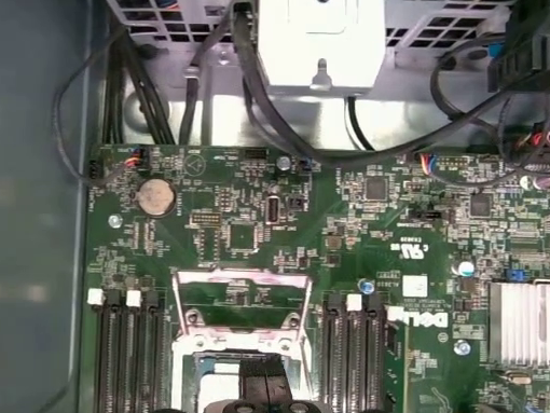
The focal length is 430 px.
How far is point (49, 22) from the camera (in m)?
0.196
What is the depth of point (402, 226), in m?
0.238
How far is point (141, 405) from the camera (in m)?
0.234
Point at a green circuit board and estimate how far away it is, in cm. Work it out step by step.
Pixel: (191, 211)
Opposite edges: (85, 291), (489, 295)
Size in pixels = √((489 - 85)² + (295 - 291)²) = 404 px
Physical size ≈ 21.9 cm
Depth = focal length · physical size / size in pixels = 430 · 21.9 / 404 = 23.3 cm
